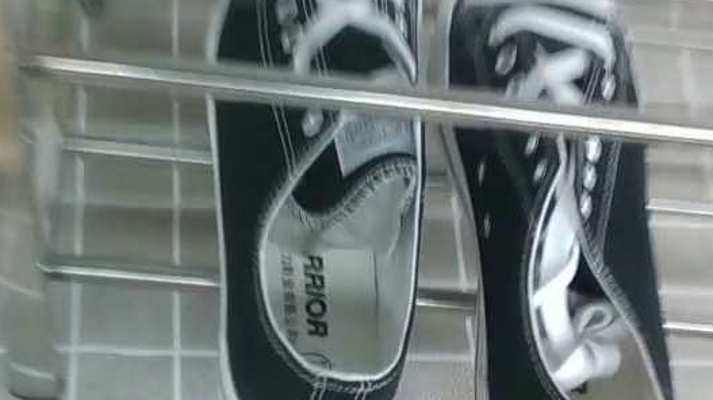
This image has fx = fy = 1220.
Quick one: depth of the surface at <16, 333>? roughly 483 mm
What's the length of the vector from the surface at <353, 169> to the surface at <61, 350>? roughly 186 mm
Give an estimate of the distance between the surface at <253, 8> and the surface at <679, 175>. roughly 281 mm
